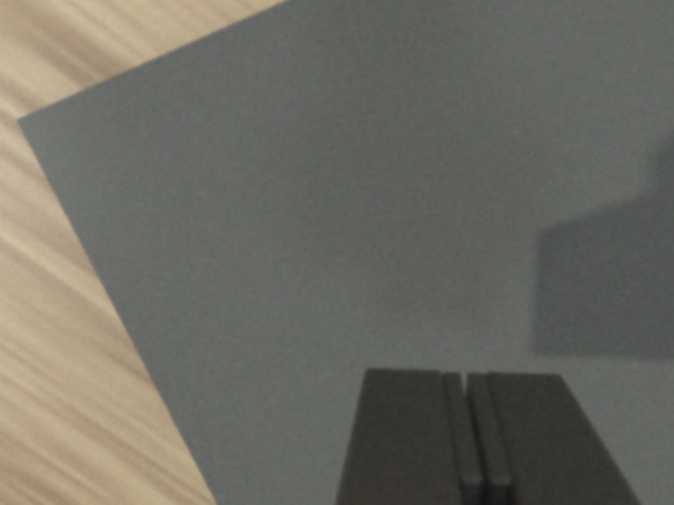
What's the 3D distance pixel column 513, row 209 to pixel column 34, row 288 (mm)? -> 77 millimeters.
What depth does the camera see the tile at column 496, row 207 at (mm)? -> 127 millimeters.
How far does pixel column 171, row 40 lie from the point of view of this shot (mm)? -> 128 millimeters.
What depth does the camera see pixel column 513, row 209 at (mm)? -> 127 millimeters.
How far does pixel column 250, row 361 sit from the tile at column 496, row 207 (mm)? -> 45 millimeters.
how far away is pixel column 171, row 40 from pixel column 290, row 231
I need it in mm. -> 33 millimeters.
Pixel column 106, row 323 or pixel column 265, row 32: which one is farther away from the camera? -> Pixel column 106, row 323.
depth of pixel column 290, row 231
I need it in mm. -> 130 millimeters.
